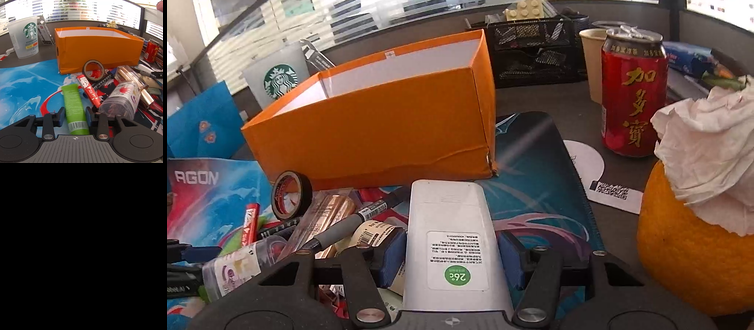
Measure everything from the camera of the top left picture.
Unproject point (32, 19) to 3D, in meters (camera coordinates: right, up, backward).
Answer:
(-0.189, 0.249, -0.272)

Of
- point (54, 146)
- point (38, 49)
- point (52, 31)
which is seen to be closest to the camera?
point (54, 146)

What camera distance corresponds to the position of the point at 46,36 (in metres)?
0.42

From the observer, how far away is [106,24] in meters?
0.50

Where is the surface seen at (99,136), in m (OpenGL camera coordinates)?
(0.014, -0.040, -0.060)

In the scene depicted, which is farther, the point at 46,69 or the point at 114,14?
the point at 114,14

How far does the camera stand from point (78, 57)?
0.23m

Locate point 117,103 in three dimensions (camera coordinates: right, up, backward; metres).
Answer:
(0.052, -0.031, -0.126)

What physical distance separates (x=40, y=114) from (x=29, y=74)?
0.498 ft

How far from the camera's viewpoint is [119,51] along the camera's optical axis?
252mm

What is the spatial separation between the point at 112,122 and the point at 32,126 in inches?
3.15

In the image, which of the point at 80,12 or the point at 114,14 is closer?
the point at 80,12

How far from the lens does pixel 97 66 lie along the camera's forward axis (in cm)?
26.4

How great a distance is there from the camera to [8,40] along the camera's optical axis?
15.85 inches

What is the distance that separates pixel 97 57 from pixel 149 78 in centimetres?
15.8

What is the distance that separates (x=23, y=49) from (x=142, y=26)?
33.09 inches

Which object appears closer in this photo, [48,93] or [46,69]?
[48,93]

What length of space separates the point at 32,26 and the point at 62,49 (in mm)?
229

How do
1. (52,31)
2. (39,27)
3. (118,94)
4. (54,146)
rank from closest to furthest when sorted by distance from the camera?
1. (54,146)
2. (118,94)
3. (39,27)
4. (52,31)

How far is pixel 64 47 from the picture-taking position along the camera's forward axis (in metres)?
0.20

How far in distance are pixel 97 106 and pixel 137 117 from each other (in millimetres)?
91

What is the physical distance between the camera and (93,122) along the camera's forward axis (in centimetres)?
9.3

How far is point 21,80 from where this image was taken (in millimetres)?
232
